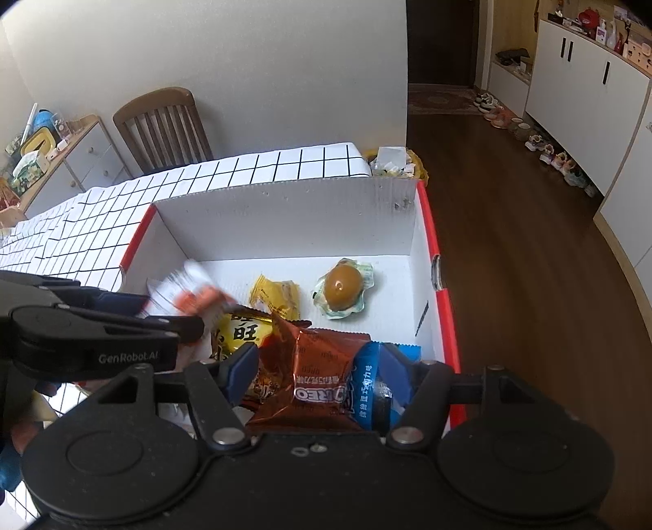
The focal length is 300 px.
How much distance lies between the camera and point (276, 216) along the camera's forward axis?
11.73 inches

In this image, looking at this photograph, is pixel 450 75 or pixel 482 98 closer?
pixel 482 98

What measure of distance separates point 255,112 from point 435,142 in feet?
4.031

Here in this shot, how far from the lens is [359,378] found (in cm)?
21.8

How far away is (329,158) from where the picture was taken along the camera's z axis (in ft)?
1.495

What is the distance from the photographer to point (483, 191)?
142.6 centimetres

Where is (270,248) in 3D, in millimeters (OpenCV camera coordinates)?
(-56, -33, 338)

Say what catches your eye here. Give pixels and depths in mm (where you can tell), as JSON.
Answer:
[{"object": "wrapped brown egg", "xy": [342, 285], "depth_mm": 287}, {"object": "wooden chair", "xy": [164, 125], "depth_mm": 1001}, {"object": "brown Oreo packet", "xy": [321, 367], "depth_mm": 195}, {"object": "cluttered sideboard", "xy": [49, 155]}, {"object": "yellow snack bag", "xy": [241, 330], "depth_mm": 235}, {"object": "small yellow packet", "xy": [277, 294], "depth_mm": 274}]

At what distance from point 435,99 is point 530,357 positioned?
2.112 metres

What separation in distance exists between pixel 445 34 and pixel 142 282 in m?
2.842

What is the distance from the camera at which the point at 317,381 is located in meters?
0.191

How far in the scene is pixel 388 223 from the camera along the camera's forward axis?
0.967ft

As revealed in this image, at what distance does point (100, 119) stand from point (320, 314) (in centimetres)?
134.0

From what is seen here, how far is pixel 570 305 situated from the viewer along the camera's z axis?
3.244ft

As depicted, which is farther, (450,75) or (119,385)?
(450,75)

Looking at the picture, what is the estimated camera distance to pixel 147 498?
34 mm

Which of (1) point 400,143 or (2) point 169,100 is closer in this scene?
(2) point 169,100

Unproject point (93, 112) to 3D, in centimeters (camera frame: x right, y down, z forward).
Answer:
(-97.9, -71.7, 88.6)
